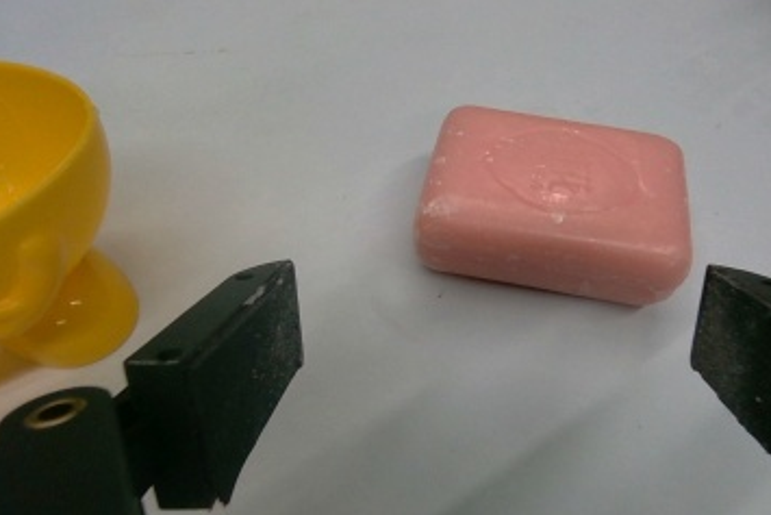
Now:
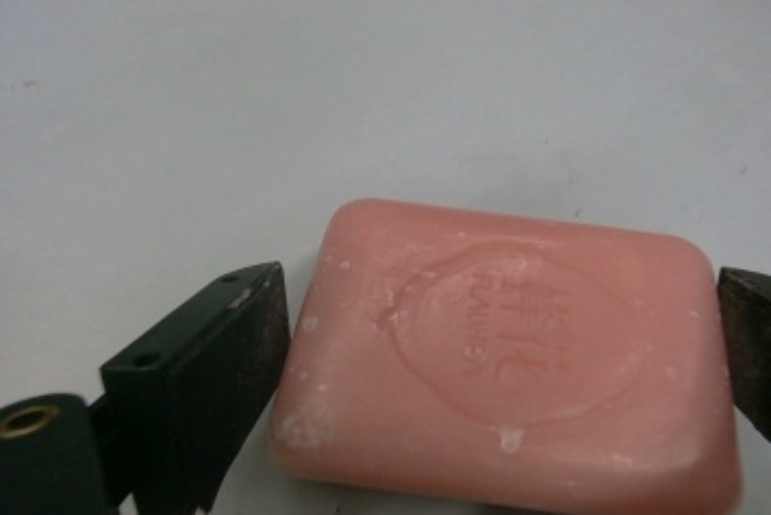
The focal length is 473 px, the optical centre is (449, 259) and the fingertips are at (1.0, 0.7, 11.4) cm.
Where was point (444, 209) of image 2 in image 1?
[514, 114]
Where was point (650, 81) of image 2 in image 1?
[654, 67]
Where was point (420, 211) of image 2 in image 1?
[499, 113]
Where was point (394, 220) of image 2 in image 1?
[483, 116]
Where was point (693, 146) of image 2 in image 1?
[683, 109]
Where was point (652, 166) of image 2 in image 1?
[653, 119]
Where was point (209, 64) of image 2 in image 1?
[342, 40]
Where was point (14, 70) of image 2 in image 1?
[211, 41]
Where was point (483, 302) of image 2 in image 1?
[542, 155]
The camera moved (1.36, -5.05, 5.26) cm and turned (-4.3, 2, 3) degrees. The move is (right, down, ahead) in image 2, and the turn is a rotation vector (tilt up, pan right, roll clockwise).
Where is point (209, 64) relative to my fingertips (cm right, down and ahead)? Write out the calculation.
In image 1: (342, 40)
Lens distortion: small
Without the rotation = (342, 40) rotated by (4.3, -2, -3) degrees = (307, 0)
Disparity in x = 307 - 209 = 98 px
Pixels from centre = 307 - 449 = -142 px
Depth = (focal length * move right - pixels from centre * move ahead) / disparity = (473 * 1.36 - (-142) * 5.26) / 98 = (643.28 - (-746.92)) / 98 = 1390.2 / 98 = 14.2 cm
Right of the camera = (x - centre x) * depth / focal length = (209 - 449) * 14.2 / 473 = -7.2 cm
Down from the camera = (y - centre y) * depth / focal length = (64 - 259) * 14.2 / 473 = -5.9 cm
Offset = (right, down, depth) - fingertips = (-7.2, -5.9, 14.2) - (1.0, 0.7, 11.4) = (-8.2, -6.6, 2.8) cm
If I closed now, would that point be between the fingertips? no
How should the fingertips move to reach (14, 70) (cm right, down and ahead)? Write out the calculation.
In image 1: (211, 41)
Lens distortion: small
Without the rotation = (211, 41) rotated by (4.3, -2, -3) degrees = (167, 6)
Disparity in x = 167 - 14 = 153 px
Pixels from centre = 167 - 449 = -282 px
Depth = (focal length * move right - pixels from centre * move ahead) / disparity = (473 * 1.36 - (-282) * 5.26) / 153 = (643.28 - (-1483.32)) / 153 = 2126.6 / 153 = 13.9 cm
Right of the camera = (x - centre x) * depth / focal length = (14 - 449) * 13.9 / 473 = -12.8 cm
Down from the camera = (y - centre y) * depth / focal length = (70 - 259) * 13.9 / 473 = -5.6 cm
Offset = (right, down, depth) - fingertips = (-12.8, -5.6, 13.9) - (1.0, 0.7, 11.4) = (-13.8, -6.3, 2.5) cm
If I closed now, would that point be between the fingertips? no
